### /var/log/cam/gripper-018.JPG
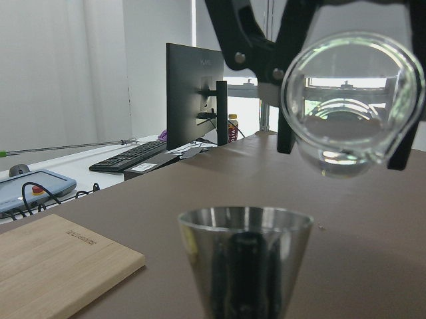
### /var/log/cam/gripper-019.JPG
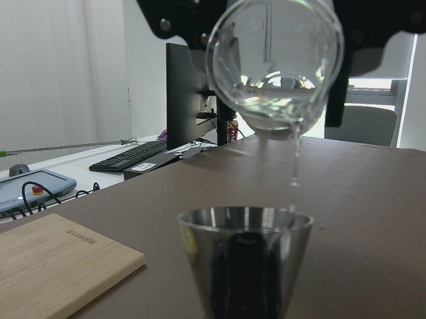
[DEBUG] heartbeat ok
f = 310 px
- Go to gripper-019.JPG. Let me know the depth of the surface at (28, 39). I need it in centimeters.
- The camera is 232.5 centimeters from the surface at (28, 39).
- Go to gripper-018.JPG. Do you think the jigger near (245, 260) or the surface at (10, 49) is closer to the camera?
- Going with the jigger near (245, 260).
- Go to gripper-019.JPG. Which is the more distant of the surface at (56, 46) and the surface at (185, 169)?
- The surface at (56, 46) is farther.
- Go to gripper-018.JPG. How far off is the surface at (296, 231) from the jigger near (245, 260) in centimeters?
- The distance is about 1.9 centimeters.
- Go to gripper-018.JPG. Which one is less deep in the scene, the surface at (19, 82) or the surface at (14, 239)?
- It looks like the surface at (14, 239) is nearer.
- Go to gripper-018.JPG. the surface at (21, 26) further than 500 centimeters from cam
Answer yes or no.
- no
